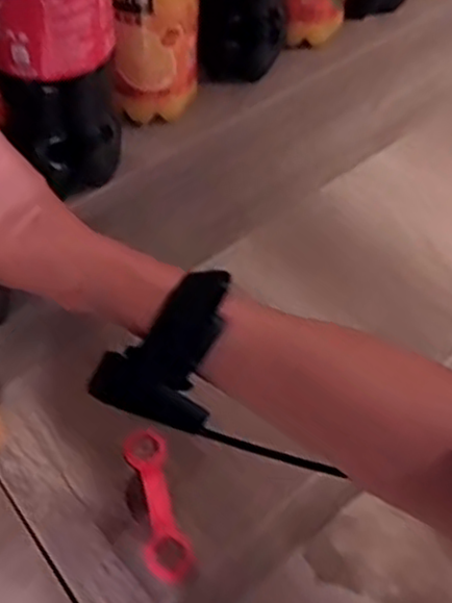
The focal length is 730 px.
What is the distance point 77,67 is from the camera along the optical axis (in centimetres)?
53.2

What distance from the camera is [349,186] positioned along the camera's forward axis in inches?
38.06

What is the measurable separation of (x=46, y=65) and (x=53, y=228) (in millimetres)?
174

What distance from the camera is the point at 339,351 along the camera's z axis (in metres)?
0.44

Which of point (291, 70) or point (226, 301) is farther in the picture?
point (291, 70)

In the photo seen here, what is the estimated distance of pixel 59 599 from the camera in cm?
66.9

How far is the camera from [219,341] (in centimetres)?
43.6

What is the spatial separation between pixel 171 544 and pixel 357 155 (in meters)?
0.56

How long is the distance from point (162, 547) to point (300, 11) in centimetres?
56.3

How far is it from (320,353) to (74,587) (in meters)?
0.36

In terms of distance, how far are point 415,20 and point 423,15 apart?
0.02 meters

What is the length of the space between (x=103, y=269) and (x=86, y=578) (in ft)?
1.16

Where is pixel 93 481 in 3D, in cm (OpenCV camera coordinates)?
(-12.6, 16.7, 70.9)

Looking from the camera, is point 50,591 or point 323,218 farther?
point 323,218

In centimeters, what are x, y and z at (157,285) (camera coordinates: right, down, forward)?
(-4.0, -1.0, 43.0)

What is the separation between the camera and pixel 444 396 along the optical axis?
435 millimetres

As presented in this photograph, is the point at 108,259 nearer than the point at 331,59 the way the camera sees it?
Yes

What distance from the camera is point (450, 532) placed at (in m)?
0.44

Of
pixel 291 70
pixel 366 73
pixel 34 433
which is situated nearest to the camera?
pixel 34 433

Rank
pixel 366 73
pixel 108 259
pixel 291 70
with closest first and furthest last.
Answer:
pixel 108 259 → pixel 291 70 → pixel 366 73

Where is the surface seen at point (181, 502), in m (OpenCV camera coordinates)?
(-0.043, 0.181, 0.705)

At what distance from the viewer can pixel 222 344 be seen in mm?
435

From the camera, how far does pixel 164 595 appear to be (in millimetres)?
662
